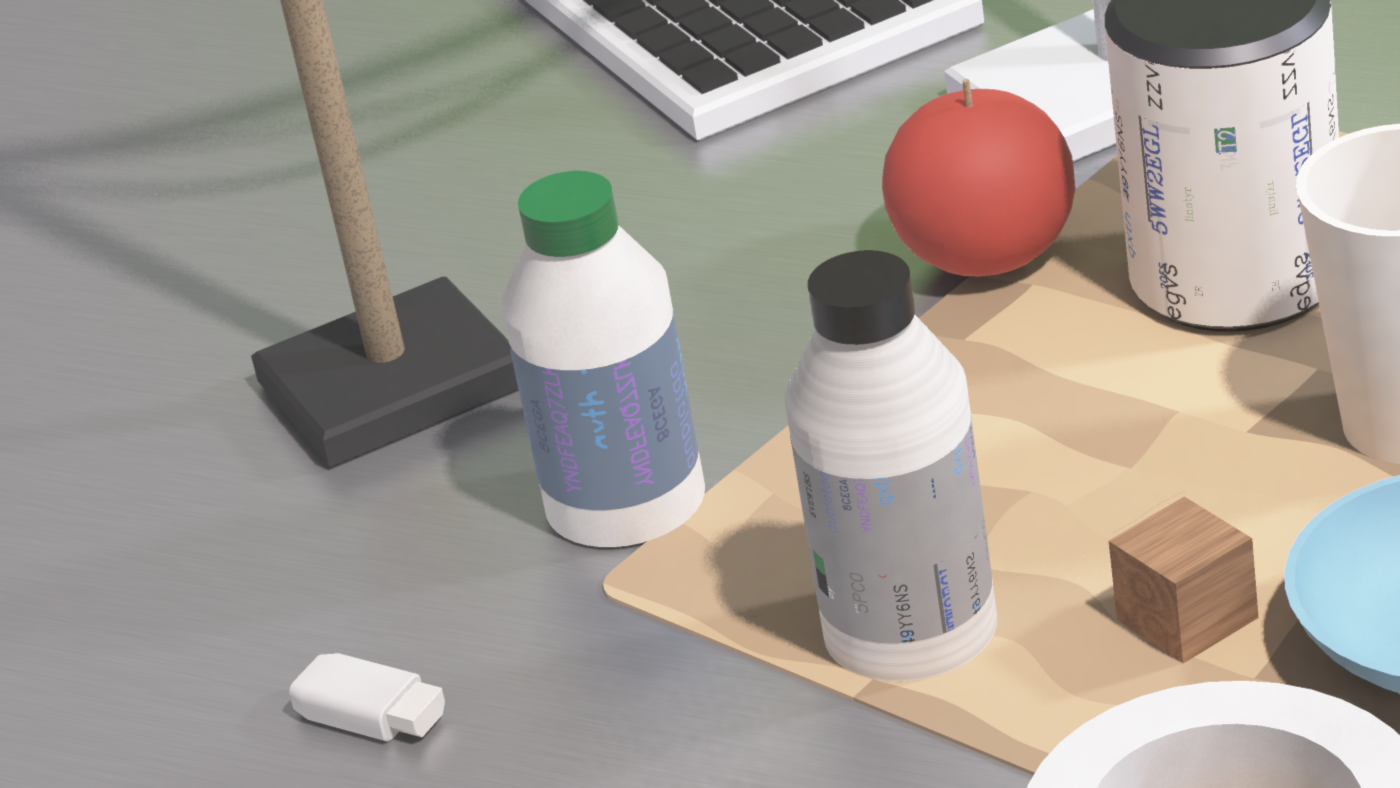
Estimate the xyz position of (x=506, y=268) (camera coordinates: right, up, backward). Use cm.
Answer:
(-7.1, 4.6, -133.8)

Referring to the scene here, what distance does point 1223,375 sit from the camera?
1.213m

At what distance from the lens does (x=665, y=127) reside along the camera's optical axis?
140.6 cm

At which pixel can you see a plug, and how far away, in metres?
(366, 697), 1.121 metres

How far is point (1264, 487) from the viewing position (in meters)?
1.159

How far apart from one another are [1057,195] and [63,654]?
1.215 feet

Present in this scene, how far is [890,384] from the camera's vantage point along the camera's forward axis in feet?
3.459

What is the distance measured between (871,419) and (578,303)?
12.5cm

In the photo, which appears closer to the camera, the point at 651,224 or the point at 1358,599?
the point at 1358,599

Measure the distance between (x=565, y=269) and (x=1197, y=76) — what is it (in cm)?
21.5

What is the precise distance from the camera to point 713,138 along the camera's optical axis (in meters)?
1.393

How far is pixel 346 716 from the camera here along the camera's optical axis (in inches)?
44.16

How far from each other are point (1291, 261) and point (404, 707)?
0.335 metres

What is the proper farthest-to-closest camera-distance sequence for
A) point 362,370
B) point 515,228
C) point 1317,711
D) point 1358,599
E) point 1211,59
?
point 515,228 > point 362,370 > point 1211,59 > point 1358,599 > point 1317,711

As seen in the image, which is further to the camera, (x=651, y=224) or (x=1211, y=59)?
(x=651, y=224)

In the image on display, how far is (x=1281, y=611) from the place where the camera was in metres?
1.107

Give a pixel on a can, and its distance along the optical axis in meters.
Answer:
(1219,152), 1.188 meters

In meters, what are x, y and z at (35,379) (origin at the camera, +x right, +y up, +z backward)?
(-0.241, 0.005, -1.324)

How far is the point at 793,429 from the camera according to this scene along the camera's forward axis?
1074 mm
